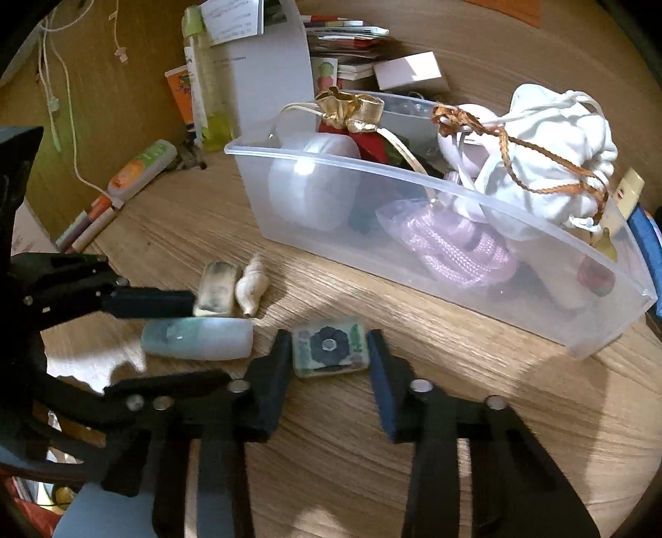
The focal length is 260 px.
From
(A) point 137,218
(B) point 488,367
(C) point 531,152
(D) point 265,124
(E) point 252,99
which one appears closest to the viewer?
(C) point 531,152

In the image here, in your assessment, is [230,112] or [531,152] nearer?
[531,152]

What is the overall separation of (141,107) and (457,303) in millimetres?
430

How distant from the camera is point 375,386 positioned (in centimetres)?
9.5

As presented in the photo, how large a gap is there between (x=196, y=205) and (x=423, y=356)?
0.228 metres

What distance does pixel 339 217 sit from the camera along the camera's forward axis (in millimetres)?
130

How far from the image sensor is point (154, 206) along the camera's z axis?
22.7cm

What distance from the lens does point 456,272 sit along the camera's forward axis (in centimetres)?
11.9

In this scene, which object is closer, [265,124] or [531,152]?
[531,152]

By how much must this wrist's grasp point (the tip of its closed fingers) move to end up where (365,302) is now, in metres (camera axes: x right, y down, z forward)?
(0.020, -0.021, 0.016)

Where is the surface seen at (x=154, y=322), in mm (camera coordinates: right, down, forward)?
(-102, 28, 124)

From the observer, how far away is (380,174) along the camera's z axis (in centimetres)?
9.5

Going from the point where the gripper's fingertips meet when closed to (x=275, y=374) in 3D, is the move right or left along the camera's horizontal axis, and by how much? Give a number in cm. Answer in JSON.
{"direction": "left", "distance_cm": 2.0}

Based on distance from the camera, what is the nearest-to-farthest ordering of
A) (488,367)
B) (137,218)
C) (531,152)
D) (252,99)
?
(531,152)
(488,367)
(137,218)
(252,99)

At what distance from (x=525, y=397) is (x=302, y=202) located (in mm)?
168

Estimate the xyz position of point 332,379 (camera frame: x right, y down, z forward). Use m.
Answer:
(0.002, 0.051, 0.118)

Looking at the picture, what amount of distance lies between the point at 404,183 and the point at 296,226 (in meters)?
0.077

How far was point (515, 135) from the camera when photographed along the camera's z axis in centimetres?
7.1

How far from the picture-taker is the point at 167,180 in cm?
26.2

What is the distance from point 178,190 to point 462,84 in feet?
1.202

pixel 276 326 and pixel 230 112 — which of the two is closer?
pixel 276 326

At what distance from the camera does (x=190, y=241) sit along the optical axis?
186 mm

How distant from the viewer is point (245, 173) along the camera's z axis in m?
0.134

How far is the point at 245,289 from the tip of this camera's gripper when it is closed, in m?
0.056

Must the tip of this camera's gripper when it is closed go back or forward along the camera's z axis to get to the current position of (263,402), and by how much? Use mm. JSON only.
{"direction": "back", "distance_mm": 57}

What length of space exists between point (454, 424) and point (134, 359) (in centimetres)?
17.3

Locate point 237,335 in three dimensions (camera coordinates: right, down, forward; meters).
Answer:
(-0.045, 0.031, 0.121)
